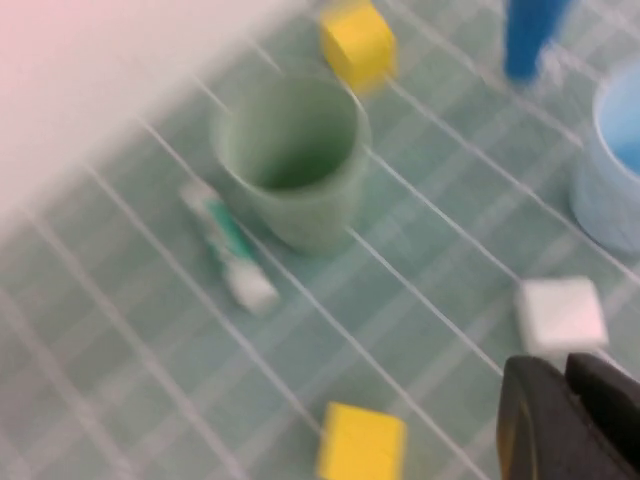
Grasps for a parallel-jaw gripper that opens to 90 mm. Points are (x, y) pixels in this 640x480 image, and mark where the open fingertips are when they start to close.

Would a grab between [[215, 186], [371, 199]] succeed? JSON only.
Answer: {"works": true}

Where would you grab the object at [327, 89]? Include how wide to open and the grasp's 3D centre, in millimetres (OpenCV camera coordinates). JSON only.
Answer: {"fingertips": [[220, 176], [377, 139]], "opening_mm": 90, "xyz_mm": [-13, -49, 339]}

